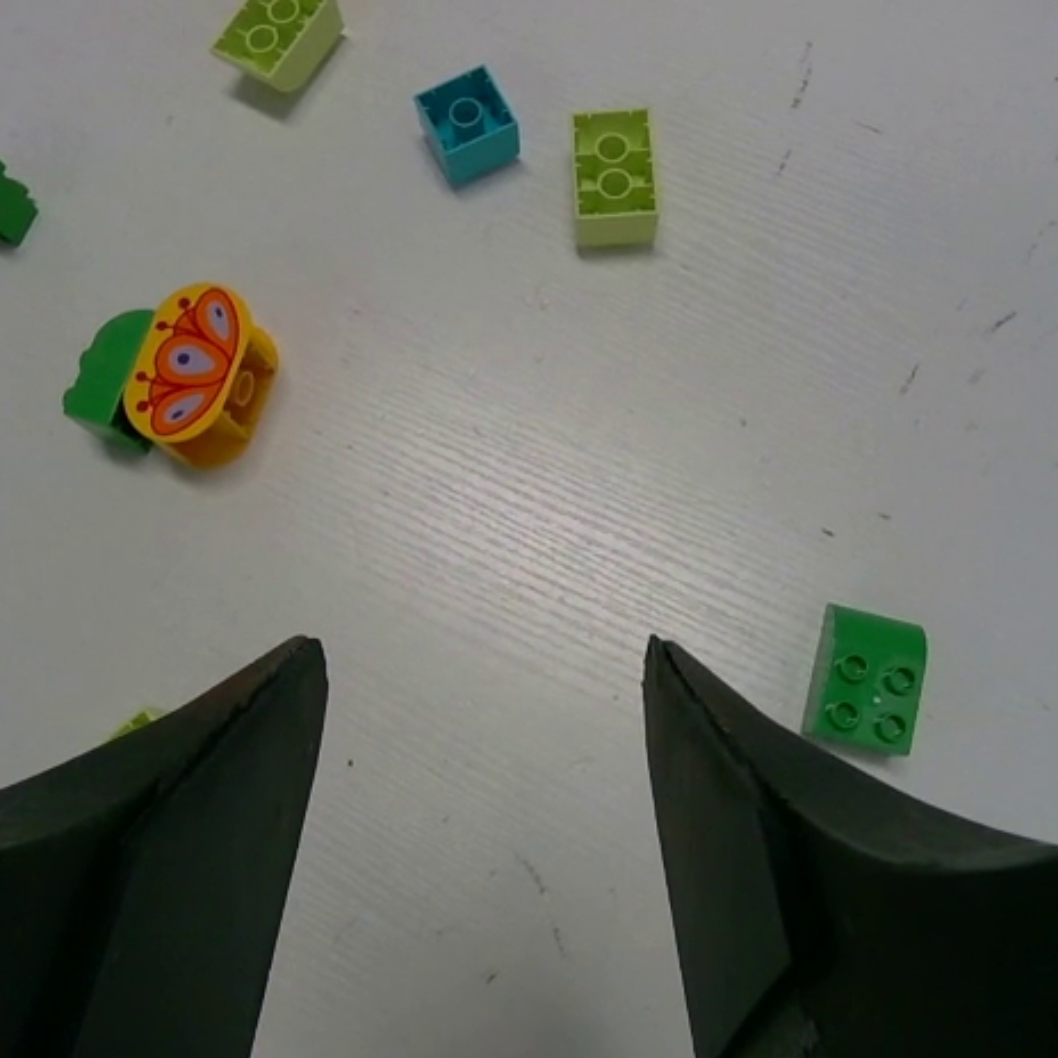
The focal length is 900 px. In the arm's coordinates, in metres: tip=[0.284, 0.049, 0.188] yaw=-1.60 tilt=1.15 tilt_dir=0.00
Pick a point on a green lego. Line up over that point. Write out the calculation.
Green lego: pixel (869, 678)
Where the gripper would land: (530, 734)
Error right in the image ≈ 0.114 m
Error up in the image ≈ 0.017 m
Image right, in the arm's axes = (cos(yaw), sin(yaw)) = (cos(-1.60), sin(-1.60)) = (-0.029, -1.000)
Image up, in the arm's axes = (-sin(yaw), cos(yaw)) = (1.000, -0.029)
Move = error right * image right + error up * image up = 0.114 * (-0.029, -1.000) + 0.017 * (1.000, -0.029) = (0.014, -0.114) m
New position = tip + move = (0.284, 0.049) + (0.014, -0.114) = (0.298, -0.065) m
Length of the move = sqrt(0.014^2 + (-0.114)^2) = 0.115 m
Lined up before the move (within 0.02 m)? 0.115 >= 0.02, so no
